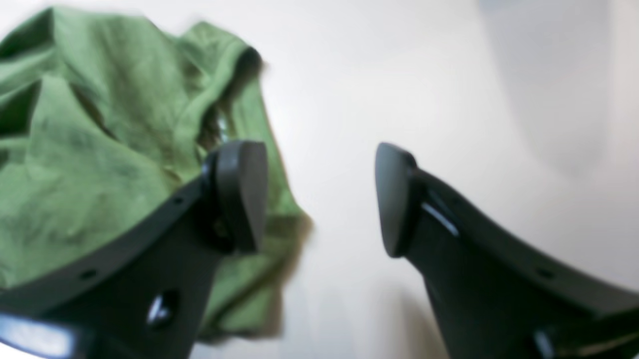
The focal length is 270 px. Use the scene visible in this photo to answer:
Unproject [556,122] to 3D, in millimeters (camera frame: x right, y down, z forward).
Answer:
(189, -46, 216)

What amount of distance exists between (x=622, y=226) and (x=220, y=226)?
27.6 centimetres

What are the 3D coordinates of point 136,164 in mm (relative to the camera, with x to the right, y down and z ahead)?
(-129, -11, 191)

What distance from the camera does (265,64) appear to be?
233mm

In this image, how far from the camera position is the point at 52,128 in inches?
7.68

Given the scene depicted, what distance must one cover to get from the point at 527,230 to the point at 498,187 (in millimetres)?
36

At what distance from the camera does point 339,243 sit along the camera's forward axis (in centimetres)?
20.0

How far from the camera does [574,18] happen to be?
239mm

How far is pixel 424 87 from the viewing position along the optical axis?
22.6 cm

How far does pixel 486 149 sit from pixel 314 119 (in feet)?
0.450

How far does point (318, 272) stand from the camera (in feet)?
0.642

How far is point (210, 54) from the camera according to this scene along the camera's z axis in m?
0.234

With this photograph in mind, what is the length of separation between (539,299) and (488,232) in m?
0.018

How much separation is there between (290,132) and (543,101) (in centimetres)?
20.8

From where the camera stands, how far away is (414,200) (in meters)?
0.082

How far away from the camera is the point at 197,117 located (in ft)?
0.724

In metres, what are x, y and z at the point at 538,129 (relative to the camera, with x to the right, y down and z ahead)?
(0.173, -0.040, 0.215)

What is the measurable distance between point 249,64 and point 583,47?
0.944 feet
